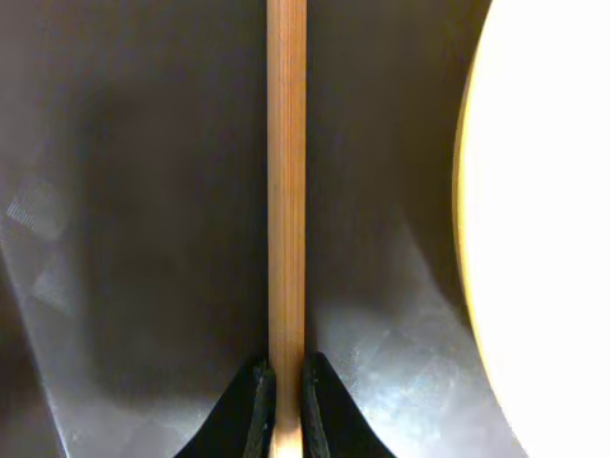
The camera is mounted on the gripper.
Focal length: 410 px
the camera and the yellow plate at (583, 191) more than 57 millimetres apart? yes
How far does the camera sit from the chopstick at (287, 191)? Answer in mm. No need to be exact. 86 millimetres
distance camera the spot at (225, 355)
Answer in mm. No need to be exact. 93 millimetres
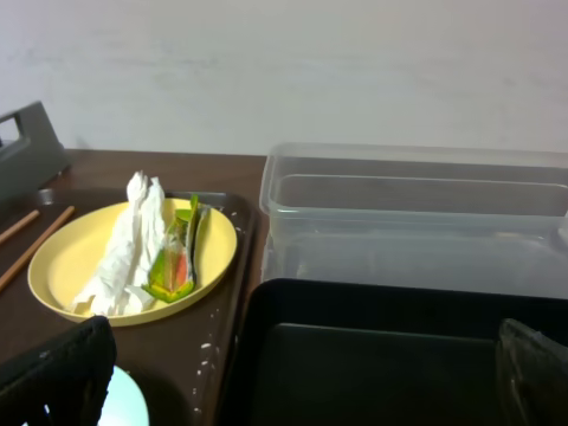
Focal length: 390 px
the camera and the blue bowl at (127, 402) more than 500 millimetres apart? no
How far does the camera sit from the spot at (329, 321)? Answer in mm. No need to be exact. 307 millimetres
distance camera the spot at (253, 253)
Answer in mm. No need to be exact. 388 millimetres
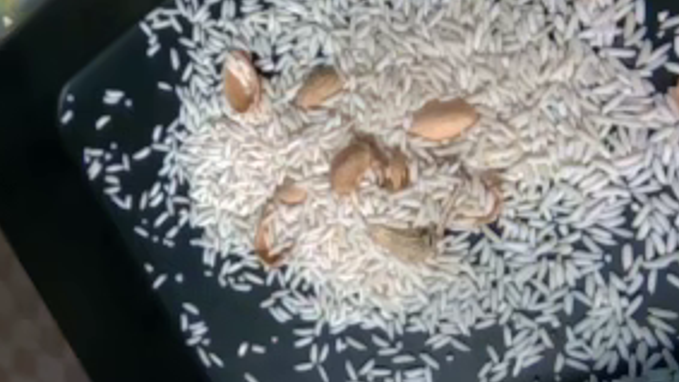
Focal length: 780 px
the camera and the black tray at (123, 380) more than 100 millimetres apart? yes
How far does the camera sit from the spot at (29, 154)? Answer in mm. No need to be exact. 246 millimetres
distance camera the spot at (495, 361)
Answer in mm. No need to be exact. 233 millimetres
